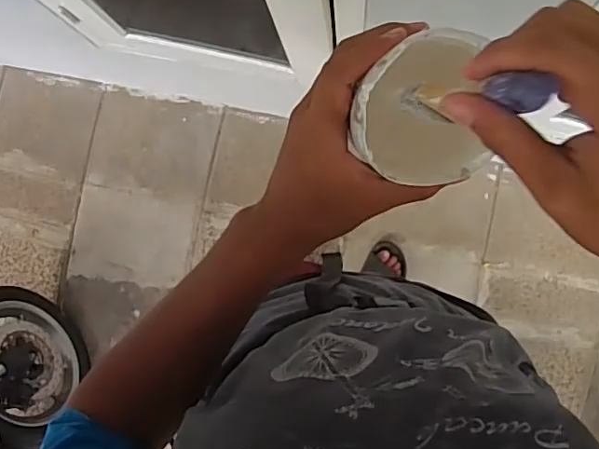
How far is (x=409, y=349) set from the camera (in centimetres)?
36.4

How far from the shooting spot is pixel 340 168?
0.34 metres

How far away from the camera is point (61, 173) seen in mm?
1607

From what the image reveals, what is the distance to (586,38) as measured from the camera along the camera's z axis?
19.7 centimetres

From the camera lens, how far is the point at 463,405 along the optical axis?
0.949ft

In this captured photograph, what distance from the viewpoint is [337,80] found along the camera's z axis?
318mm

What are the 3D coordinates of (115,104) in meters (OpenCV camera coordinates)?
(-0.547, -0.341, 1.604)

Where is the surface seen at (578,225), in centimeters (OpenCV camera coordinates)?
(11.5, 0.2, 21.8)

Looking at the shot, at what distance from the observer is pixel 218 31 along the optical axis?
1577mm

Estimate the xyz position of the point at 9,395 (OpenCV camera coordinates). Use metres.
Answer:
(-0.731, 0.437, 1.265)

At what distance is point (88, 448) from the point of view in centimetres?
34.9

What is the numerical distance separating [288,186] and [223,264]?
75 millimetres

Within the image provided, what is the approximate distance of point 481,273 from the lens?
150.5 cm
